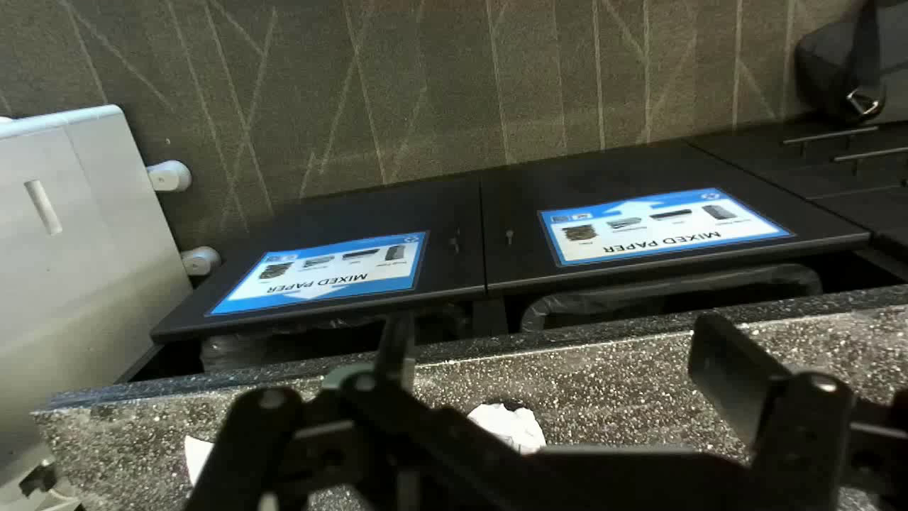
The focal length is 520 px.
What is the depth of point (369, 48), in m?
1.162
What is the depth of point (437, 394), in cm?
49.8
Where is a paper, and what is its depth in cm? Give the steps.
Pixel: (695, 218)
Edges: (549, 239), (752, 211)
Apparent size = sqrt((752 - 549)^2 + (239 - 211)^2) = 205 px
Real size ≈ 27.7 cm
Depth = focal length * real size / apparent size = 520 * 27.7 / 205 = 70.3 cm
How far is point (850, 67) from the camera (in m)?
1.006
